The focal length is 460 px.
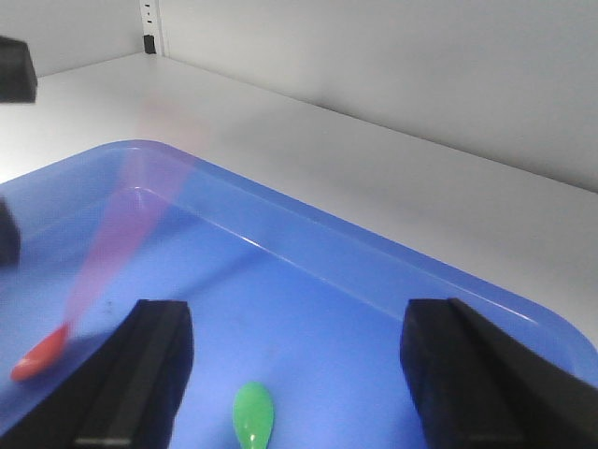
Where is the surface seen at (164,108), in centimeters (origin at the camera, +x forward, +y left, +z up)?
(49.8, 14.1, 10.9)

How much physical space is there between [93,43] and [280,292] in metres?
0.47

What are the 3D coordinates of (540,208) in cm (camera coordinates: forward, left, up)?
(35.8, -18.8, 0.1)

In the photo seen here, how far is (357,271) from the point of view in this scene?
0.869 ft

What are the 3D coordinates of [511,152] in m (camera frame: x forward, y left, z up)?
(0.404, -0.186, 0.050)

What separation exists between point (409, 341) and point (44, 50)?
567mm

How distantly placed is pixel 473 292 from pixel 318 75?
324 mm

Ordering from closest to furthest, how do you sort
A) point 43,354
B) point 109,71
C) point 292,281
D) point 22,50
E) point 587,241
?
point 22,50, point 43,354, point 292,281, point 587,241, point 109,71

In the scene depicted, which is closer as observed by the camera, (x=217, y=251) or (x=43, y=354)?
(x=43, y=354)

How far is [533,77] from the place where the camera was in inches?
14.50

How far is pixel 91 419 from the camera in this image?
0.07 meters

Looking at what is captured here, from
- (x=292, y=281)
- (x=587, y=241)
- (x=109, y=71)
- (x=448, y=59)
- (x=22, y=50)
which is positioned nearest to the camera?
(x=22, y=50)

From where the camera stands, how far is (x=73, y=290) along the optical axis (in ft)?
0.85

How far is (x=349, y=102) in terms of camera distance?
1.586 ft

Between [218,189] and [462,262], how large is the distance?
0.17 metres

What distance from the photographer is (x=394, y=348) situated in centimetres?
23.8

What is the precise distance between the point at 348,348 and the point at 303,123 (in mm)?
288

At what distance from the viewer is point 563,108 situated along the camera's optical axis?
36.4 centimetres

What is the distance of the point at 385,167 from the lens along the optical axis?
400 mm

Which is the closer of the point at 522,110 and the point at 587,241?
the point at 587,241

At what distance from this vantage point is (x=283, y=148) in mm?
424

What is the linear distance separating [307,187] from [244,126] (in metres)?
0.13

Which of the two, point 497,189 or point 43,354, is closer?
point 43,354
